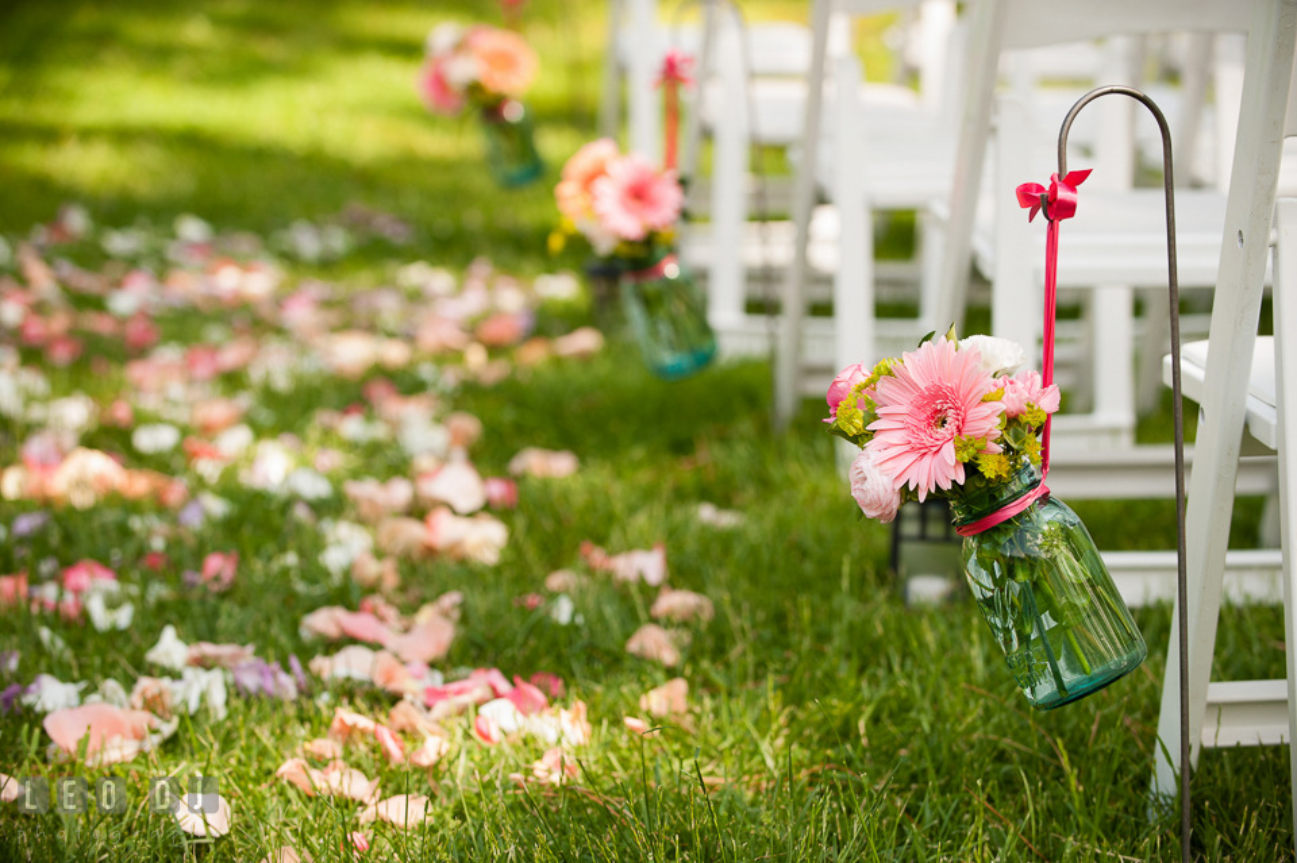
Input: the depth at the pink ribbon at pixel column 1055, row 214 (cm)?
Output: 109 cm
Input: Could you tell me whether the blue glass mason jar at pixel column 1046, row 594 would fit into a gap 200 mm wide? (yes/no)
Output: yes
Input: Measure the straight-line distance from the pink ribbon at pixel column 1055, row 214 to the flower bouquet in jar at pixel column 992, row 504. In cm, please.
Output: 19 cm
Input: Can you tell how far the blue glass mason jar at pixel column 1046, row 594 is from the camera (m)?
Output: 1.13 m
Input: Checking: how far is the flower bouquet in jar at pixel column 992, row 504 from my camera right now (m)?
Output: 1.12 m
